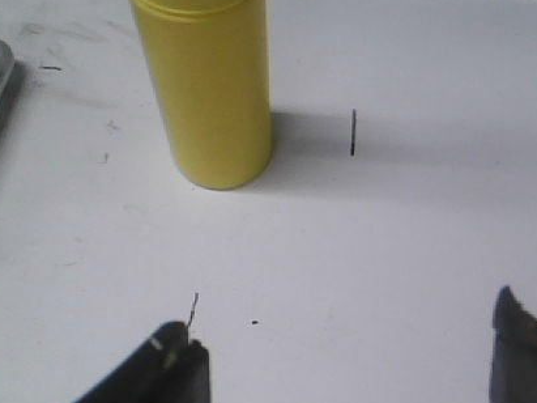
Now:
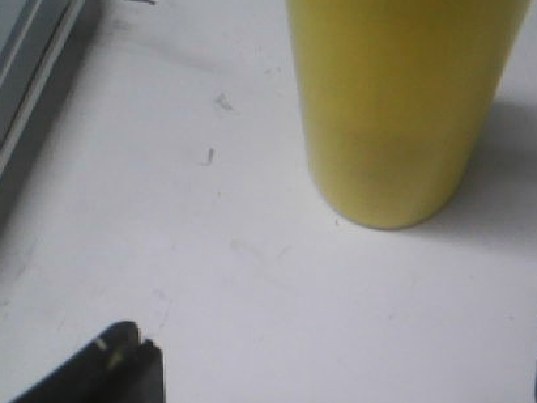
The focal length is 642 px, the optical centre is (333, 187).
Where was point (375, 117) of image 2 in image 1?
[198, 101]
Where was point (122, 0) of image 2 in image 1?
[37, 69]
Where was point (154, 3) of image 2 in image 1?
[60, 69]
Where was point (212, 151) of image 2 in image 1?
[107, 154]
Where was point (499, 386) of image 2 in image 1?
[296, 267]
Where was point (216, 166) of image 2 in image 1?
[110, 163]
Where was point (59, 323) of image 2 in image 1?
[11, 264]
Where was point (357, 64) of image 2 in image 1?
[181, 69]
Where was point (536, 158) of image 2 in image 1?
[314, 143]
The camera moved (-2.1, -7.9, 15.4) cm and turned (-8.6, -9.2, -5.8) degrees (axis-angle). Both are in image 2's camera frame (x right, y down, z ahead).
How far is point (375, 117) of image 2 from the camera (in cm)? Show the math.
Match in image 1: (198, 101)
Lens distortion: small
Without the rotation = (198, 101) rotated by (8.6, 9.2, 5.8) degrees = (315, -6)
Disparity in y = -6 - 117 = -123 px
Pixels from centre = -6 - 187 = -193 px
Depth = (focal length * move down - pixels from centre * move ahead) / disparity = (642 * (-7.9) - (-193) * 15.4) / (-123) = (-5071.8 - (-2972.2)) / (-123) = -2099.6 / (-123) = 17.1 cm
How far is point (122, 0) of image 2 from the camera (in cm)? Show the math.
Match in image 1: (37, 69)
Lens distortion: small
Without the rotation = (37, 69) rotated by (8.6, 9.2, 5.8) degrees = (163, -49)
Disparity in y = -49 - 0 = -49 px
Pixels from centre = -49 - 187 = -236 px
Depth = (focal length * move down - pixels from centre * move ahead) / disparity = (642 * (-7.9) - (-236) * 15.4) / (-49) = (-5071.8 - (-3634.4)) / (-49) = -1437.4 / (-49) = 29.3 cm
